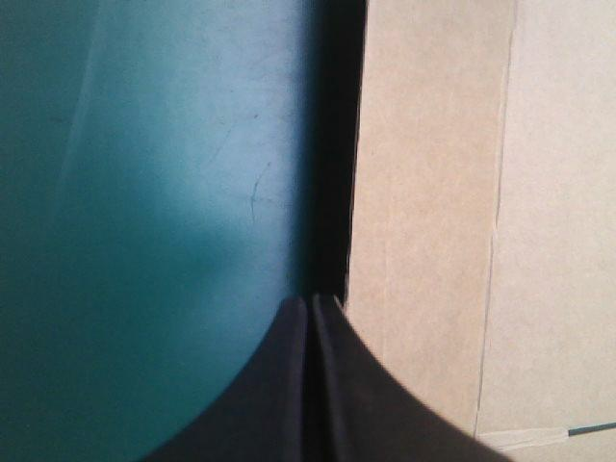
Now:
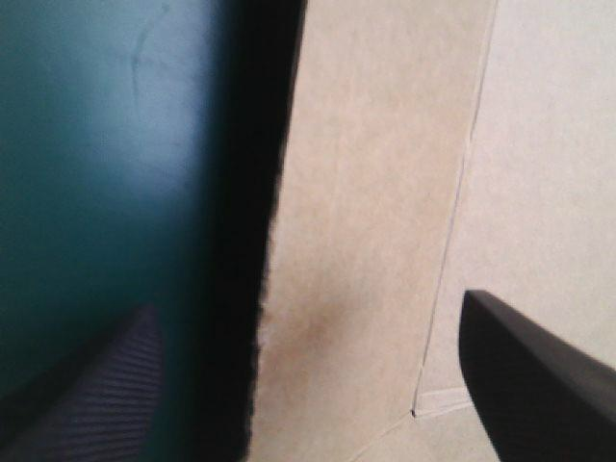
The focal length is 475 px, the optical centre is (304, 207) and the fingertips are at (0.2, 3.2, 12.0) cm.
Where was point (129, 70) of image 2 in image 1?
[249, 206]
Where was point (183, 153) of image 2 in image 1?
[284, 254]
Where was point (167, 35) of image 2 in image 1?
[270, 181]
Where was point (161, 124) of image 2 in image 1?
[270, 237]
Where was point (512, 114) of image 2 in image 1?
[531, 202]
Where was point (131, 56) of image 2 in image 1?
[250, 197]
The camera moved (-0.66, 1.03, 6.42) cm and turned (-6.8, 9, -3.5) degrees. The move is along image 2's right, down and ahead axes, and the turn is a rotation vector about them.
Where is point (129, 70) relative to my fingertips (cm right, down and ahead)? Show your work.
Same point in image 1: (249, 206)
Lens distortion: small
Without the rotation = (249, 206) rotated by (6.8, -9, 3.5) degrees = (172, 142)
Disparity in y = 142 - 70 = 72 px
Pixels from centre = 142 - 207 = -65 px
Depth = (focal length * move down - pixels from centre * move ahead) / disparity = (475 * 1.03 - (-65) * 6.42) / 72 = (489.25 - (-417.3)) / 72 = 906.55 / 72 = 12.6 cm
Right of the camera = (x - centre x) * depth / focal length = (129 - 304) * 12.6 / 475 = -4.6 cm
Down from the camera = (y - centre y) * depth / focal length = (70 - 207) * 12.6 / 475 = -3.6 cm
From the fingertips = (right, down, depth) - fingertips = (-4.6, -3.6, 12.6) - (0.2, 3.2, 12.0) = (-4.8, -6.8, 0.6) cm
Would closing now pinch that exact spot? no
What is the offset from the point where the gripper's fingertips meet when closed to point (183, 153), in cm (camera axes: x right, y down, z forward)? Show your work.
Same point in image 1: (284, 254)
Lens distortion: small
Without the rotation = (284, 254) rotated by (6.8, -9, 3.5) degrees = (207, 194)
Disparity in y = 194 - 153 = 41 px
Pixels from centre = 194 - 207 = -13 px
Depth = (focal length * move down - pixels from centre * move ahead) / disparity = (475 * 1.03 - (-13) * 6.42) / 41 = (489.25 - (-83.46)) / 41 = 572.71 / 41 = 14.0 cm
Right of the camera = (x - centre x) * depth / focal length = (183 - 304) * 14.0 / 475 = -3.6 cm
Down from the camera = (y - centre y) * depth / focal length = (153 - 207) * 14.0 / 475 = -1.6 cm
From the fingertips = (right, down, depth) - fingertips = (-3.6, -1.6, 14.0) - (0.2, 3.2, 12.0) = (-3.8, -4.8, 2.0) cm
Would closing now pinch that exact spot? no
